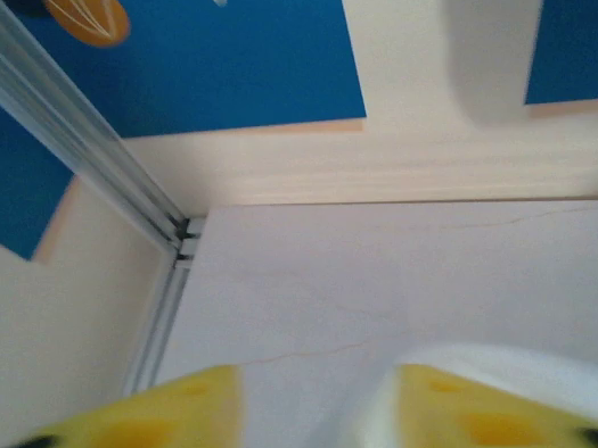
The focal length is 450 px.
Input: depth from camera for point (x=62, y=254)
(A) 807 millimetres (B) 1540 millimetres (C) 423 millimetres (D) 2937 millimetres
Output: C
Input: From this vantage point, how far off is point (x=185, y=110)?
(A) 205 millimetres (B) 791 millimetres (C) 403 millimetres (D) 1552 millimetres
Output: C
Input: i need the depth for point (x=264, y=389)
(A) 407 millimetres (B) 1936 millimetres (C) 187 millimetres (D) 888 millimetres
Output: A
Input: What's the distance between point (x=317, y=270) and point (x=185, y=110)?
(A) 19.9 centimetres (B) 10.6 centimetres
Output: A
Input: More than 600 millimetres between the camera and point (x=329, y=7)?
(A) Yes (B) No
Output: B
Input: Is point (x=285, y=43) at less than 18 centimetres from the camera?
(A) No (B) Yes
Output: A
